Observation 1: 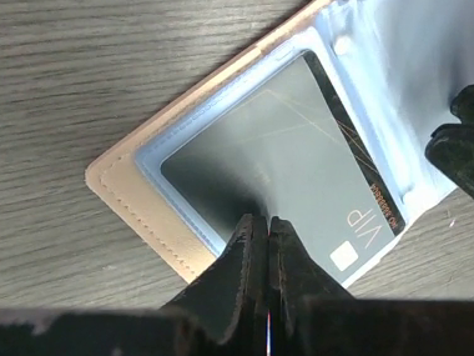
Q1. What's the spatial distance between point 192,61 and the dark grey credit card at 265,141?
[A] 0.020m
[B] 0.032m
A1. B

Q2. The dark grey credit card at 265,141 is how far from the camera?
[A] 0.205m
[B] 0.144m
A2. B

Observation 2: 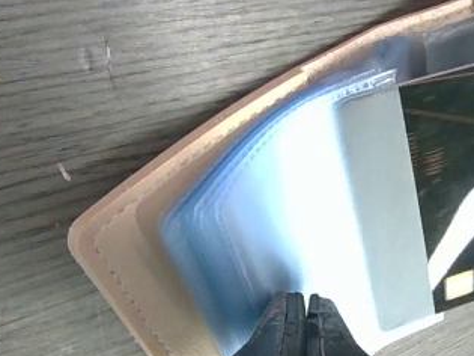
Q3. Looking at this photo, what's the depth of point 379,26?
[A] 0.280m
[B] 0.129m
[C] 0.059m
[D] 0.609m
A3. B

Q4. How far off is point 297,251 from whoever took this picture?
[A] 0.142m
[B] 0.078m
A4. A

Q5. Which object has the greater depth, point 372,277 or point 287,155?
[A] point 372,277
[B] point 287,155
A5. A

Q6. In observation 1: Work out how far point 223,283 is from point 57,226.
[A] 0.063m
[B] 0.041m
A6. A

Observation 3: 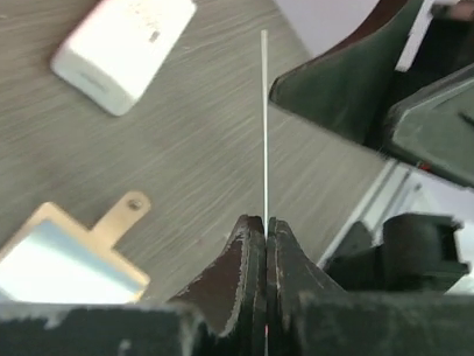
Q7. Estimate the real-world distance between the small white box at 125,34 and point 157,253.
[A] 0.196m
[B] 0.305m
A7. A

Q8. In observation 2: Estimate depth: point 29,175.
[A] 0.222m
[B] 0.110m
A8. B

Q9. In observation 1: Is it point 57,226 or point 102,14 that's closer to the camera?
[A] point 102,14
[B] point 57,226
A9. A

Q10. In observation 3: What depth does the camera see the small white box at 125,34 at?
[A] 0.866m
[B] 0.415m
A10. B

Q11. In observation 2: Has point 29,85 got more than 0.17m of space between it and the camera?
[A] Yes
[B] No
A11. B

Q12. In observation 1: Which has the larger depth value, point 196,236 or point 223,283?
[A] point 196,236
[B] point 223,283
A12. A

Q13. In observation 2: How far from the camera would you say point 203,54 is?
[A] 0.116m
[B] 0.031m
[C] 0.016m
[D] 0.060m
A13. A

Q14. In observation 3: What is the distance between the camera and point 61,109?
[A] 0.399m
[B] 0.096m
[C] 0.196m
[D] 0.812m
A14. A

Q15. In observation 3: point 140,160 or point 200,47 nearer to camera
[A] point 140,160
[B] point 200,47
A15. A

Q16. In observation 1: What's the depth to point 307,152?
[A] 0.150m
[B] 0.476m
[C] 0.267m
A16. A

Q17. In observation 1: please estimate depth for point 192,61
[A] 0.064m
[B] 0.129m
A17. B

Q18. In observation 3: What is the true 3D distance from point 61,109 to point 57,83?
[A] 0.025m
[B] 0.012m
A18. A

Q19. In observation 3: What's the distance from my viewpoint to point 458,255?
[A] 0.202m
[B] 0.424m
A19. B

